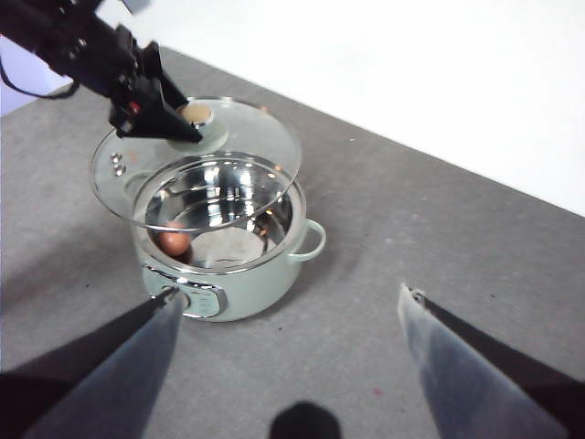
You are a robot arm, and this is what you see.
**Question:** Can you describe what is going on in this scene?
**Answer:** A black robotic gripper at the upper left is holding a clear glass lid by its knob above a pale green electric pot. The pot has a shiny metal interior with a reddish-orange rounded object inside, and it sits on a speckled grey surface. Blurry dark gripper parts show along the bottom edge, and the background is pale.

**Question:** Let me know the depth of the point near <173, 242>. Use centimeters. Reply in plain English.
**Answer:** Looks like 58.3 centimetres.

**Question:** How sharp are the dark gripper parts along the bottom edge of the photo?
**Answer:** They are blurry and out of focus.

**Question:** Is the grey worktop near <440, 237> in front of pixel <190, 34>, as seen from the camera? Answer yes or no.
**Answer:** Yes.

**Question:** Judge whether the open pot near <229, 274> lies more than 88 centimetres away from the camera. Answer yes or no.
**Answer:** No.

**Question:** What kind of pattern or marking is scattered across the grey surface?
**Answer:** Small speckles and spots

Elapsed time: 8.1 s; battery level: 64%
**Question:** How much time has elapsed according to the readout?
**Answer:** The elapsed time is 8.1 s.

